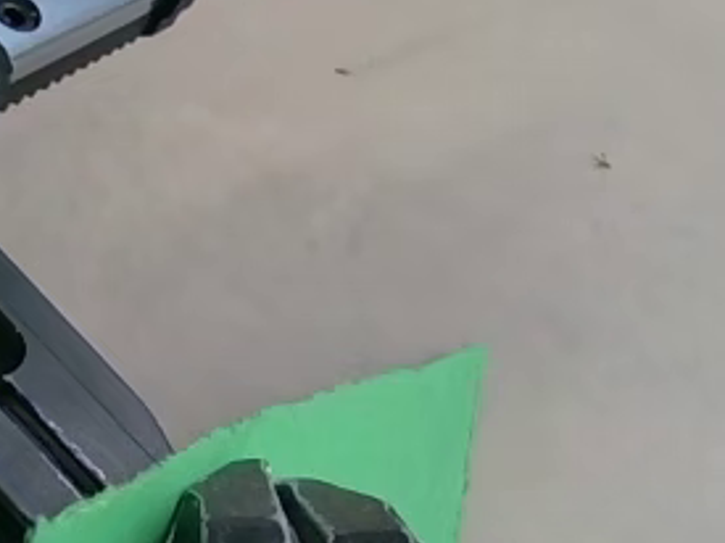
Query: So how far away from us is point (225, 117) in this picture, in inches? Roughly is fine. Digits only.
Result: 8
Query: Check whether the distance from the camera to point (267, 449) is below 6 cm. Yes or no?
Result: no
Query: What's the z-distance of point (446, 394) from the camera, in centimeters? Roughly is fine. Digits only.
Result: 14
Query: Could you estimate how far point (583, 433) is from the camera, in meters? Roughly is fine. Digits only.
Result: 0.15
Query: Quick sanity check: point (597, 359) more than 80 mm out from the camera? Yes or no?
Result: yes
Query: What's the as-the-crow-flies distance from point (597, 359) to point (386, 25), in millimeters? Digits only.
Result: 89
